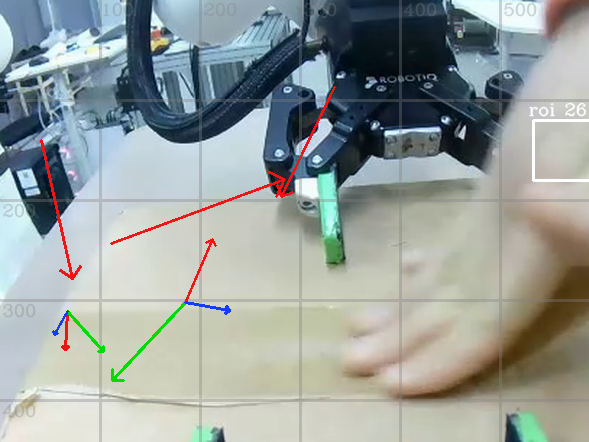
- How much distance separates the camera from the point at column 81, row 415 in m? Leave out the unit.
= 0.173
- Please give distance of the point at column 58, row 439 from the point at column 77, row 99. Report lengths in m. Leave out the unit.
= 2.145
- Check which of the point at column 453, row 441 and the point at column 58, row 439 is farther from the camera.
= point at column 58, row 439
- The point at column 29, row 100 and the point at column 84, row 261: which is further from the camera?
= point at column 29, row 100
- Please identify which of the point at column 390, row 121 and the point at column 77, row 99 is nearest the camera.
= point at column 390, row 121
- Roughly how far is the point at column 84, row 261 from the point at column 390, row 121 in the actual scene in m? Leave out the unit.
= 0.323
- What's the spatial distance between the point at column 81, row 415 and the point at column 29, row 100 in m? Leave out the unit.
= 3.346
